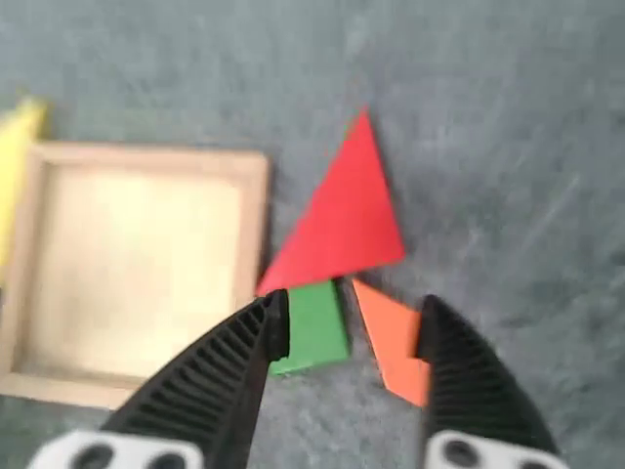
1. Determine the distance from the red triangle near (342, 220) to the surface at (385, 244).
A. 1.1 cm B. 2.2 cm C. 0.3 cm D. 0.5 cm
B.
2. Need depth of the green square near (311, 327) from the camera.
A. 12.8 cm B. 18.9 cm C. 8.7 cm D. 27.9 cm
B.
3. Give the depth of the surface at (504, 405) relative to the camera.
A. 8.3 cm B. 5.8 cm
A.
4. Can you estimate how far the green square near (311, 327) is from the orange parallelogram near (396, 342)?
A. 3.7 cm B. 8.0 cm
A.
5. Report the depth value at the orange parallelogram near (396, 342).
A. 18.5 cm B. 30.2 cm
A.
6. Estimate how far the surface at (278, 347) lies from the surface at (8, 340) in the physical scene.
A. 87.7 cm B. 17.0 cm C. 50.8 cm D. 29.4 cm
B.
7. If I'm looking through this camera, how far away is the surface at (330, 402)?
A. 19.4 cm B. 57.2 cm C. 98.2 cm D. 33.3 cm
A.
